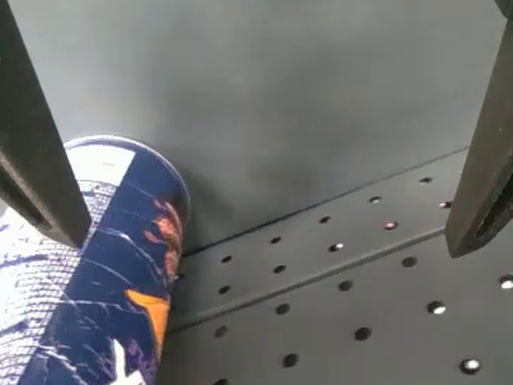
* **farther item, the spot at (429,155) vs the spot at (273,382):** the spot at (429,155)
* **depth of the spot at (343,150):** 20.9 centimeters
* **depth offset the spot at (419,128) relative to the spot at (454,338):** 7.9 centimeters
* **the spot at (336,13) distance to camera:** 18.2 centimeters
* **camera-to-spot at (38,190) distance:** 10.6 centimeters
